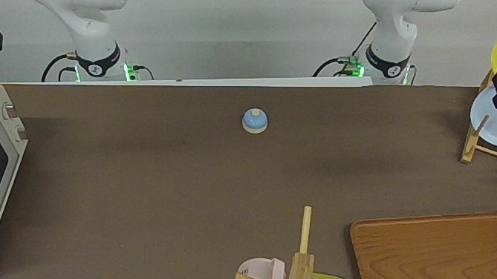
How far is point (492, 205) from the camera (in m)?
1.036
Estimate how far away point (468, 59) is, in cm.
201.4
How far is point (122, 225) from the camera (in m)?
0.990
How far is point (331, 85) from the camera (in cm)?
125.2
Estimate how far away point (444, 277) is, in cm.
92.5
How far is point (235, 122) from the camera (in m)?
1.169
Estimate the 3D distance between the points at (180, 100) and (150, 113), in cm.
8.8
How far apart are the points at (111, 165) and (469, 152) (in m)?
0.858
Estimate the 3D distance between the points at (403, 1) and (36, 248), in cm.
102.4
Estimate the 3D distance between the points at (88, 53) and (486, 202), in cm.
107.1
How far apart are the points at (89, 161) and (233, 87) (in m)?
0.427
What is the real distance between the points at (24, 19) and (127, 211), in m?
1.166
